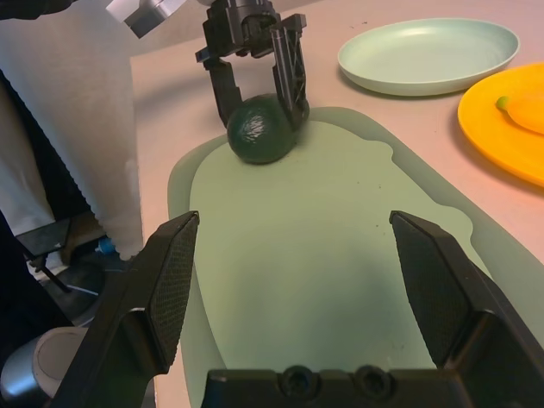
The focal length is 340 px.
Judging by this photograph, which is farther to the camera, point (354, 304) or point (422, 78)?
point (422, 78)

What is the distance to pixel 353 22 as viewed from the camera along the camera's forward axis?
1.913ft

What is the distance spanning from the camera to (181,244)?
0.355 feet

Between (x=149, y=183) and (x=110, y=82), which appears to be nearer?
(x=149, y=183)

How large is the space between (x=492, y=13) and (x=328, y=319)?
21.10 inches

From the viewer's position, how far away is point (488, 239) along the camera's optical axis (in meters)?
0.23

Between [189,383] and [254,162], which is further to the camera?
[254,162]

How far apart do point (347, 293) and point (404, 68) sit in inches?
12.87

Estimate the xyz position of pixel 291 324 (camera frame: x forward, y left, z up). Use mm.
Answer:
(208, -12, -74)

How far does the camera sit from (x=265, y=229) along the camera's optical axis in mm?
268

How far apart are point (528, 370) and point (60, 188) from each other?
4.318ft

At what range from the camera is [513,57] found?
0.36 meters

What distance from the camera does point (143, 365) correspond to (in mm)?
85

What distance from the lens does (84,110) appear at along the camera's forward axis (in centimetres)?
97.1

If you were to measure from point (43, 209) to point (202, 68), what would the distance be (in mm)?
847

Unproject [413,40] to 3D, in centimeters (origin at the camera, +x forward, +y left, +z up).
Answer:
(46.9, -19.6, 22.7)

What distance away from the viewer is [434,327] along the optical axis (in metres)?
0.09

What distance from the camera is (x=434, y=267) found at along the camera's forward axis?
9.7cm

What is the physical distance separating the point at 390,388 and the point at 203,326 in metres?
0.18

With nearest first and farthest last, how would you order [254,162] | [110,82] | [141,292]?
[141,292] → [254,162] → [110,82]

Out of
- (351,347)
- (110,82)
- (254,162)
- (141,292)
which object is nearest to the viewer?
(141,292)

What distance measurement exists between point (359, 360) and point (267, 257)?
0.09 metres

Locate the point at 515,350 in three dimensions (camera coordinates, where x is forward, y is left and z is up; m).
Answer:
(0.071, -0.051, -0.030)
